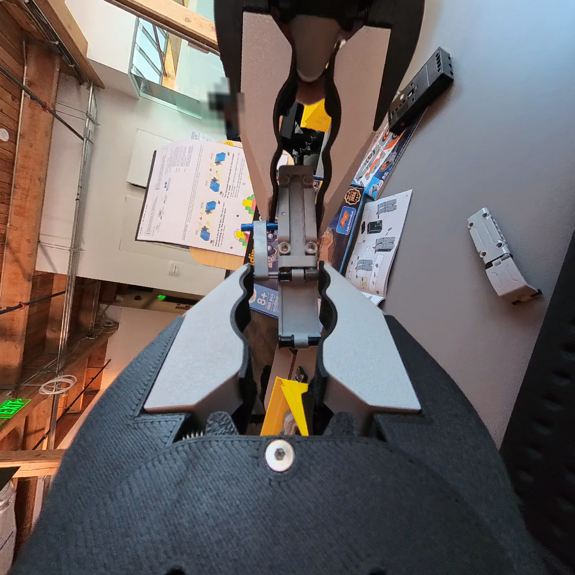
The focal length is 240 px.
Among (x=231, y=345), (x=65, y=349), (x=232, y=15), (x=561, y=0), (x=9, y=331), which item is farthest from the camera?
(x=65, y=349)

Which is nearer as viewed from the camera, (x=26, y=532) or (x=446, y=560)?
(x=446, y=560)

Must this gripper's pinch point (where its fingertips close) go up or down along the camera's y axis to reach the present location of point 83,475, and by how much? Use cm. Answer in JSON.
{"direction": "down", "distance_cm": 5.4}

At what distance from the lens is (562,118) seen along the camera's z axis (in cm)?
23.6

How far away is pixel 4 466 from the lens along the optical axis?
8.095 feet

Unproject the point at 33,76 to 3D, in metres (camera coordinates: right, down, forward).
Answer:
(-3.181, -2.640, 3.023)

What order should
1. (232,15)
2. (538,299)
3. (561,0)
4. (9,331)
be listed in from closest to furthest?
(232,15), (538,299), (561,0), (9,331)

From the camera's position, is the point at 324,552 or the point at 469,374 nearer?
the point at 324,552

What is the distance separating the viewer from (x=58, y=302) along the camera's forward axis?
4.46 m

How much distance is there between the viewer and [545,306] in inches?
8.81

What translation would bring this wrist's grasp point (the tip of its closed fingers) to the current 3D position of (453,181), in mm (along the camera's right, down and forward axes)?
(230, -132, 182)

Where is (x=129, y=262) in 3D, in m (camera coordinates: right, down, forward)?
(-2.793, -0.447, 4.257)

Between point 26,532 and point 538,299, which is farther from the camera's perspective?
point 26,532

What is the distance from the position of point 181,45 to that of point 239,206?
456.9 cm

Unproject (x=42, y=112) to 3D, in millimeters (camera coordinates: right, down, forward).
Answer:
(-3159, -2257, 3105)

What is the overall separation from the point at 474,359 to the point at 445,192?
22.9cm

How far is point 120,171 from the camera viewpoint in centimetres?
397.0

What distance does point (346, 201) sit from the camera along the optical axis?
1.592ft

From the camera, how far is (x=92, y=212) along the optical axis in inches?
155.09

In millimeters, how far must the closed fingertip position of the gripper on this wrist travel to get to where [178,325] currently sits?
80

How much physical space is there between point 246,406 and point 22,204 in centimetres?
392.7

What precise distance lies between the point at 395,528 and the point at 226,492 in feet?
0.10

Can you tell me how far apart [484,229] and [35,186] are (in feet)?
15.72

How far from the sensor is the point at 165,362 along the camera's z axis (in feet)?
0.25

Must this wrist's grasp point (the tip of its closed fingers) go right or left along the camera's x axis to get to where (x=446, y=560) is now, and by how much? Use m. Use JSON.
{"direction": "right", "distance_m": 0.025}

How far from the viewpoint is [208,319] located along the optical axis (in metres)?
0.09

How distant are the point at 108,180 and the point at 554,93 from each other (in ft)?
16.81
